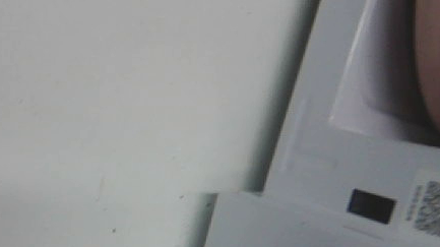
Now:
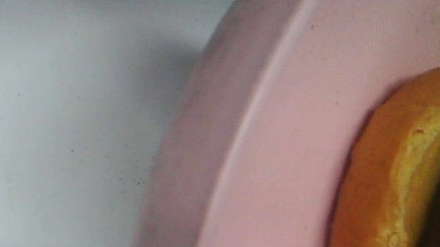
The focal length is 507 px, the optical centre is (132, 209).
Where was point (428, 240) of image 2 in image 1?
out of view
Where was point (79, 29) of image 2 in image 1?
out of view
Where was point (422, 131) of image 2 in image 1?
out of view
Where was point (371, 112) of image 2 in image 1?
out of view
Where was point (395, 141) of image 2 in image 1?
out of view
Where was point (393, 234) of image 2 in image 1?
out of view
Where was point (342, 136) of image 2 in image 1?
out of view
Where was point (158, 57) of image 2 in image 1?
out of view
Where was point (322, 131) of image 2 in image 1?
out of view
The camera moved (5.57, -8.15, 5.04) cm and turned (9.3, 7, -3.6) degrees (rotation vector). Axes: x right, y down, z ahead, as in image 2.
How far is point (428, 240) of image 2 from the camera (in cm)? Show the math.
Same point in image 1: out of view, so can't triangulate
Depth ≈ 14.0 cm
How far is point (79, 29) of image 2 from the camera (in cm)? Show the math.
Same point in image 1: out of view, so can't triangulate
Depth ≈ 19.7 cm
